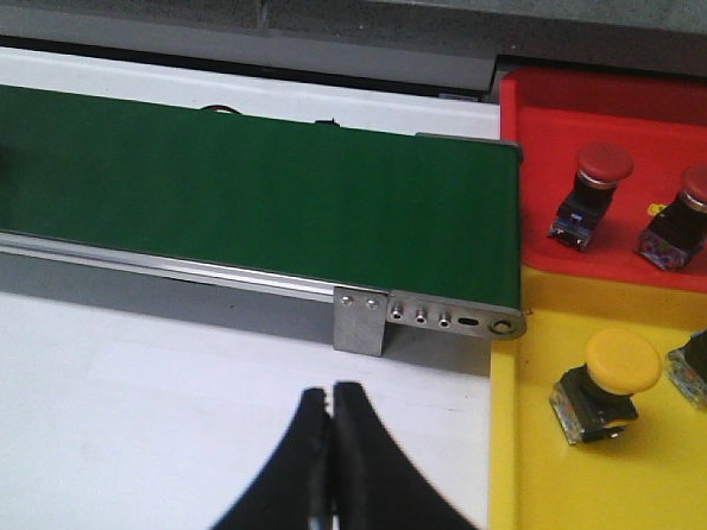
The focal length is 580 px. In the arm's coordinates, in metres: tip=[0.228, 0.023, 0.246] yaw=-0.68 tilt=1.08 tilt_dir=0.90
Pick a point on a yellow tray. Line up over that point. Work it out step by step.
Yellow tray: pixel (532, 500)
Where the gripper would land: below the picture
Error right in the picture ≈ 0.105 m
Error up in the picture ≈ 0.071 m
Picture right, in the arm's axes = (cos(yaw), sin(yaw)) = (cos(-0.68), sin(-0.68)) = (0.778, -0.629)
Picture up, in the arm's axes = (-sin(yaw), cos(yaw)) = (0.629, 0.778)
Move = error right * picture right + error up * picture up = 0.105 * (0.778, -0.629) + 0.071 * (0.629, 0.778) = (0.126, -0.011) m
Goal = tip + move = (0.228, 0.023) + (0.126, -0.011) = (0.354, 0.012) m
Length of the move = sqrt(0.126^2 + (-0.011)^2) = 0.126 m
Already lined up (within 0.02 m)? 0.126 >= 0.02, so no
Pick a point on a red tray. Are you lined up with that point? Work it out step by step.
Red tray: pixel (532, 178)
Where the gripper would land: below the picture
Error right in the picture ≈ 0.166 m
Error up in the picture ≈ 0.341 m
Picture right, in the arm's axes = (cos(yaw), sin(yaw)) = (cos(-0.68), sin(-0.68)) = (0.778, -0.629)
Picture up, in the arm's axes = (-sin(yaw), cos(yaw)) = (0.629, 0.778)
Move = error right * picture right + error up * picture up = 0.166 * (0.778, -0.629) + 0.341 * (0.629, 0.778) = (0.344, 0.161) m
Goal = tip + move = (0.228, 0.023) + (0.344, 0.161) = (0.572, 0.184) m
Length of the move = sqrt(0.344^2 + 0.161^2) = 0.380 m
Lined up (within 0.02 m)? 0.380 >= 0.02, so no
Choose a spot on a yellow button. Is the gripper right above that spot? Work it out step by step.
Yellow button: pixel (610, 385)
Where the gripper would land: below the picture
Error right in the picture ≈ 0.135 m
Error up in the picture ≈ 0.103 m
Picture right, in the arm's axes = (cos(yaw), sin(yaw)) = (cos(-0.68), sin(-0.68)) = (0.778, -0.629)
Picture up, in the arm's axes = (-sin(yaw), cos(yaw)) = (0.629, 0.778)
Move = error right * picture right + error up * picture up = 0.135 * (0.778, -0.629) + 0.103 * (0.629, 0.778) = (0.170, -0.005) m
Goal = tip + move = (0.228, 0.023) + (0.170, -0.005) = (0.398, 0.018) m
Length of the move = sqrt(0.170^2 + (-0.005)^2) = 0.170 m
Lined up (within 0.02 m)? 0.170 >= 0.02, so no
